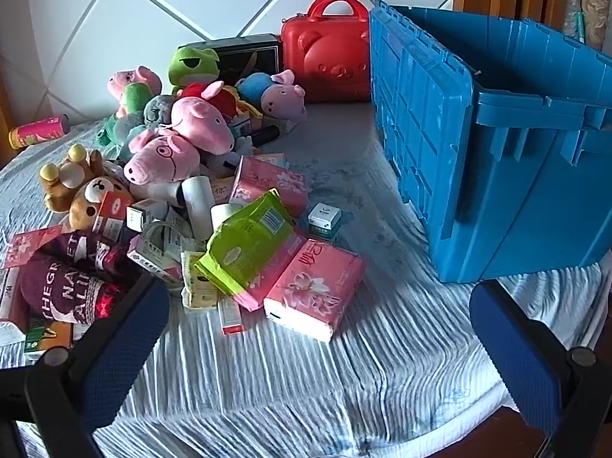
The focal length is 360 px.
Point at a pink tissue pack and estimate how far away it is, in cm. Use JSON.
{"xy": [314, 293], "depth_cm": 40.4}
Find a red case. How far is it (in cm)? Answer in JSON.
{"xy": [329, 58], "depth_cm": 88.4}
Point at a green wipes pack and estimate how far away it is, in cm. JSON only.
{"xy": [249, 243], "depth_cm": 43.9}
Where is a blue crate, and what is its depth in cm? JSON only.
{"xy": [540, 155], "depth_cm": 32.2}
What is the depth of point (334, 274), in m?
0.43
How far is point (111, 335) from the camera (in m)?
0.07
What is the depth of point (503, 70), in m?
0.80
